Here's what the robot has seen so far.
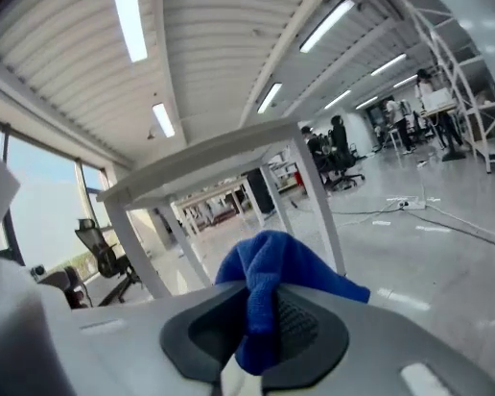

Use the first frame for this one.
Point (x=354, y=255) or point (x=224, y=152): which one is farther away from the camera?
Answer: point (x=354, y=255)
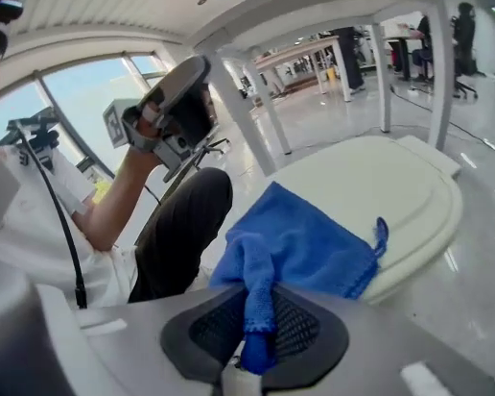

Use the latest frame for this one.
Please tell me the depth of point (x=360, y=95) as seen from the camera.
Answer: approximately 50 inches
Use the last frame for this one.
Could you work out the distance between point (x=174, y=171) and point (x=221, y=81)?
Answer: approximately 15 inches
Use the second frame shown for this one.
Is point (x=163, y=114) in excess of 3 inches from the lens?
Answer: yes
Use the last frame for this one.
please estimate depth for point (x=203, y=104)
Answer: approximately 7 inches
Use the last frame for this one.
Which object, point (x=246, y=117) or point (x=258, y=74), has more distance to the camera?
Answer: point (x=258, y=74)
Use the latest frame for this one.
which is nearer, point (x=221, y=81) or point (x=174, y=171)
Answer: point (x=174, y=171)
